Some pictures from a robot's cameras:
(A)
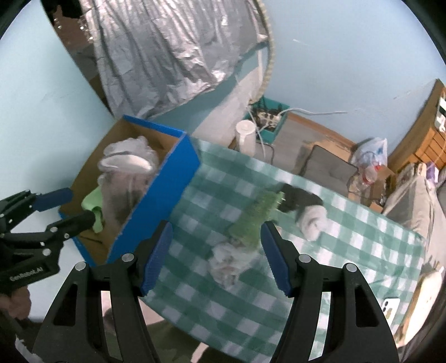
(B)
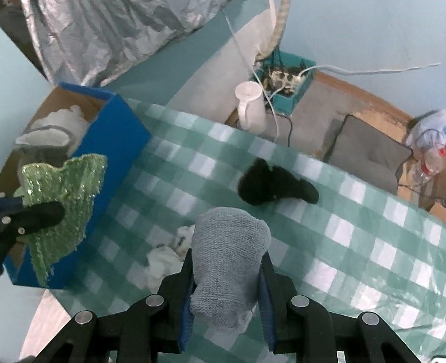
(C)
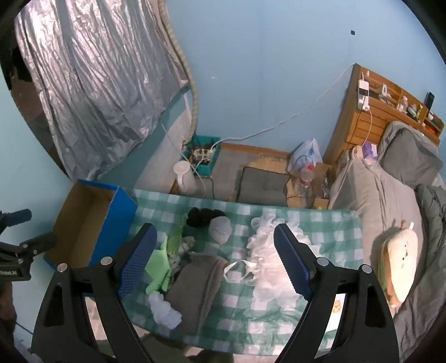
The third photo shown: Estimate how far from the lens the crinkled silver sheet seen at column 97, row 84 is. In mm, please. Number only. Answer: 462
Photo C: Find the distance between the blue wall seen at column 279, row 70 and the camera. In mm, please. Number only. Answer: 872
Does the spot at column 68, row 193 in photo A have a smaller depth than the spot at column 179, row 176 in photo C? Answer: Yes.
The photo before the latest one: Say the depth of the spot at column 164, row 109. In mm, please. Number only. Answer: 395
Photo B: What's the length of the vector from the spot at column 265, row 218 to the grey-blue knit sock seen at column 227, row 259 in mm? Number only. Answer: 205
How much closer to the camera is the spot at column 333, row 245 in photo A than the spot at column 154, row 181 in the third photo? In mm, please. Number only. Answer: 839
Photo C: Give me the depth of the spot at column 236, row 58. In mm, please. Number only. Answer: 888
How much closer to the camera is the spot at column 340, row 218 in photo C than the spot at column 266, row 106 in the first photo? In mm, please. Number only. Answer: 872
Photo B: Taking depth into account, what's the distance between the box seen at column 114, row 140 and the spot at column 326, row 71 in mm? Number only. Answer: 1238
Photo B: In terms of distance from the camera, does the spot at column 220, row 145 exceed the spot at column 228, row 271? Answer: Yes.
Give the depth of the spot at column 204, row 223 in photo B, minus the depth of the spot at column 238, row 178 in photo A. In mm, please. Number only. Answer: -259
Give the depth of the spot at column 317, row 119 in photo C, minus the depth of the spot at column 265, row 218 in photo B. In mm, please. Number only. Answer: 770
